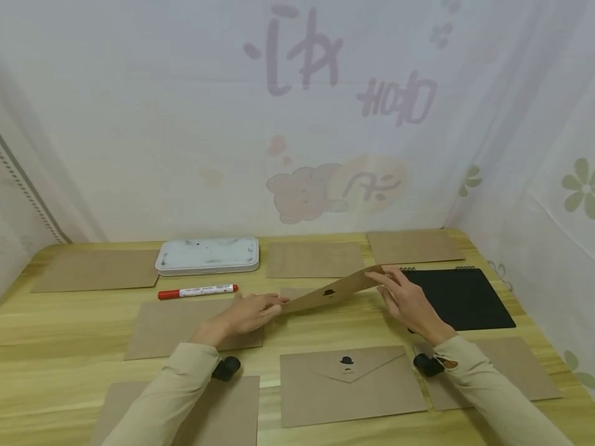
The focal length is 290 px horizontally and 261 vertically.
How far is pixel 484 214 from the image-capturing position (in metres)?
0.65

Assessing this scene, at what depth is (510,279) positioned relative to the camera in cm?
60.1

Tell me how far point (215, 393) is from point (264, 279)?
23.6 cm

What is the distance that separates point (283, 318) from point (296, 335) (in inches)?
1.61

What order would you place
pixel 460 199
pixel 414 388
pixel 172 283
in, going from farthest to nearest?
pixel 460 199, pixel 172 283, pixel 414 388

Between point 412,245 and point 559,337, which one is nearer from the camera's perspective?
point 559,337

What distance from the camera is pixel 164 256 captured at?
616 mm

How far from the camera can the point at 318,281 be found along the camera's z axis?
2.032 ft

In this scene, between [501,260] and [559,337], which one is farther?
[501,260]

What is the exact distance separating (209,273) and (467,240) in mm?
634

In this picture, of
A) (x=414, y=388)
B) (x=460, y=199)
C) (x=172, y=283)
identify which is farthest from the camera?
(x=460, y=199)

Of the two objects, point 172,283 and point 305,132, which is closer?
point 305,132

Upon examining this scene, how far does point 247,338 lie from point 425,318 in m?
0.30

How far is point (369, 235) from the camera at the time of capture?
72.8cm

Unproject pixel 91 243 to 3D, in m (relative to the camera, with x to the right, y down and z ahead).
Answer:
(-0.451, 0.051, 0.664)

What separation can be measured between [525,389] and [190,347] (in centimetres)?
54.4

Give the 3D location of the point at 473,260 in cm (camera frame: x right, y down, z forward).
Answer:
(42.7, 10.2, 67.2)

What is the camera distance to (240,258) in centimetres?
62.1

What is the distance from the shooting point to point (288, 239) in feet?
2.28

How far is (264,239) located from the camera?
0.69m

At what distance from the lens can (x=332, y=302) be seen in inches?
21.03

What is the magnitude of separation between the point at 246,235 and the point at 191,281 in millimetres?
160

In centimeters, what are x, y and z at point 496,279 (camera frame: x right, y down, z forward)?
(45.3, 14.4, 62.7)
